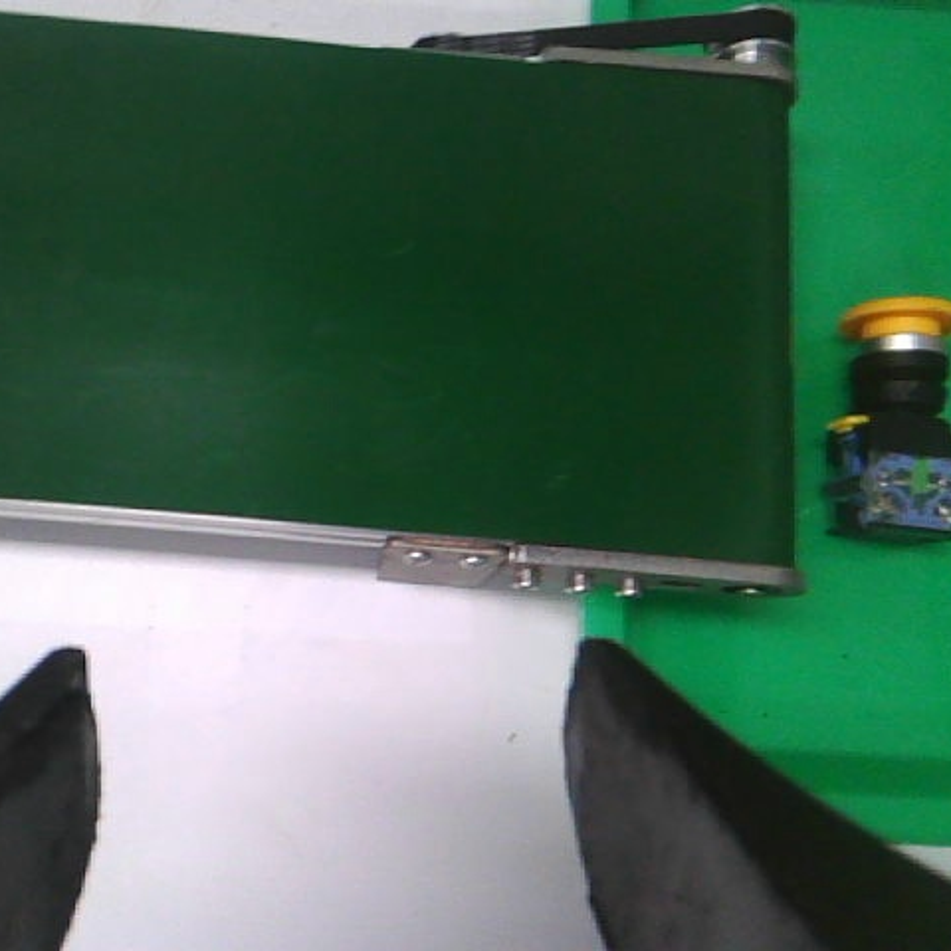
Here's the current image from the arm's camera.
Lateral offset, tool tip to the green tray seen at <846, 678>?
right: 165 millimetres
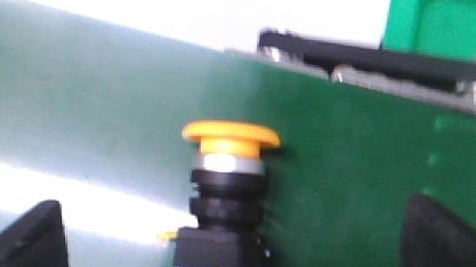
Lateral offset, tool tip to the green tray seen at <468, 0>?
right: 131 millimetres
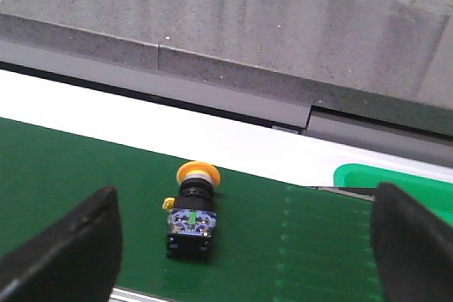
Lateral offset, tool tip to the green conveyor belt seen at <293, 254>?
right: 35 millimetres
